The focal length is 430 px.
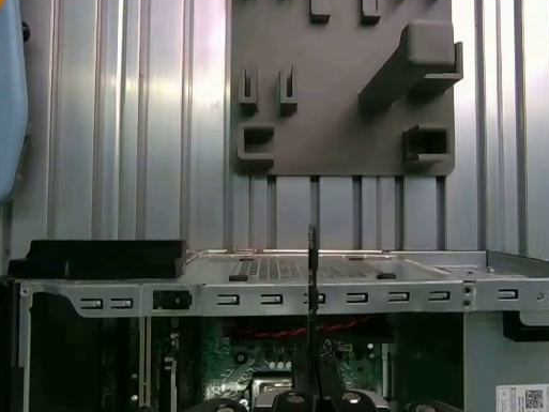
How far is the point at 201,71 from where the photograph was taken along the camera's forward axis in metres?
0.389

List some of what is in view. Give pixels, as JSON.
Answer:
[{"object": "thin strip", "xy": [311, 287]}]

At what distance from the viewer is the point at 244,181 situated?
15.28 inches

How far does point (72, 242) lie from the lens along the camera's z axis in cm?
25.1

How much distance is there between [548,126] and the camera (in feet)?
1.294

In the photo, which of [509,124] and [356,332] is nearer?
[356,332]

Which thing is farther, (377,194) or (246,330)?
(377,194)

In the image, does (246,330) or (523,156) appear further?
(523,156)

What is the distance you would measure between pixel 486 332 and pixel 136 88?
340 mm

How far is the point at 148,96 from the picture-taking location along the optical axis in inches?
15.27

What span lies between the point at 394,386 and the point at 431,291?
0.192 m

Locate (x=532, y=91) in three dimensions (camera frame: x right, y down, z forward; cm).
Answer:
(24.8, -11.0, 39.5)

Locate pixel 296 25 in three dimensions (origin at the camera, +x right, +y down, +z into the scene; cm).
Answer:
(2.1, -16.7, 38.5)

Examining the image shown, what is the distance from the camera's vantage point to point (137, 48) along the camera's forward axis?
0.388 meters

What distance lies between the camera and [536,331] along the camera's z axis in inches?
8.84

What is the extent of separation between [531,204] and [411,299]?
249 millimetres

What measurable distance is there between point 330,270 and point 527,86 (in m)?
0.286

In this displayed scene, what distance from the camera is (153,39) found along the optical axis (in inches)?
15.30
